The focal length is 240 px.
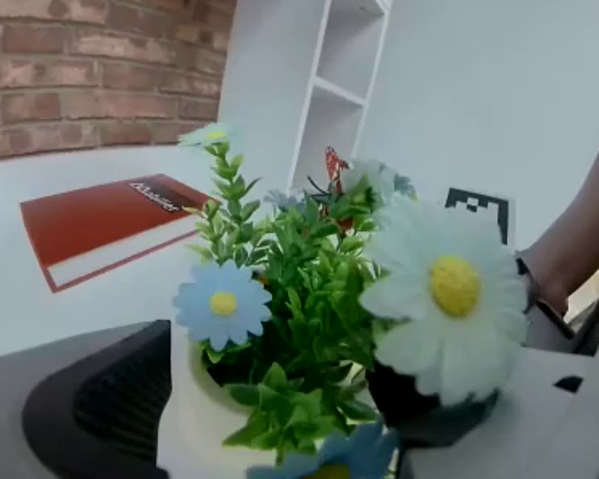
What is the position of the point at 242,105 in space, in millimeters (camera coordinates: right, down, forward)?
(-114, -273, 437)

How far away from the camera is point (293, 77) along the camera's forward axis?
359 millimetres

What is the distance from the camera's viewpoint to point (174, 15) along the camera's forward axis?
0.34 metres

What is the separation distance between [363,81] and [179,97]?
0.46 meters

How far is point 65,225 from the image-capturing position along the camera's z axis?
0.689ft

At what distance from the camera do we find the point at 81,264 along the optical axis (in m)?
0.20

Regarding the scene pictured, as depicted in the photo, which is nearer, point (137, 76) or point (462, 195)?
point (462, 195)

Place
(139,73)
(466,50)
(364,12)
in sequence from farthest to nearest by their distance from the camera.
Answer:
(466,50)
(364,12)
(139,73)

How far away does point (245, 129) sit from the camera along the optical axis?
450 mm

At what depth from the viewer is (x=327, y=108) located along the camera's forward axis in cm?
61.0

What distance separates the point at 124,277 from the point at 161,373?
0.19 metres

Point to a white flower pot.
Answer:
(216,462)

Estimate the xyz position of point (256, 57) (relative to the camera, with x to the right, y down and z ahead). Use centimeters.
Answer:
(-7.6, -35.0, 38.2)

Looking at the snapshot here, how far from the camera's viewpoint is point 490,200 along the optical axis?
0.17 m

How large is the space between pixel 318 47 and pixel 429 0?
2.398 ft

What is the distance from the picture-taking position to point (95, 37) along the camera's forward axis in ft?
0.83

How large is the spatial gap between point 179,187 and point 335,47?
1.798 feet

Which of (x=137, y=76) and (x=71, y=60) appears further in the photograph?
(x=137, y=76)
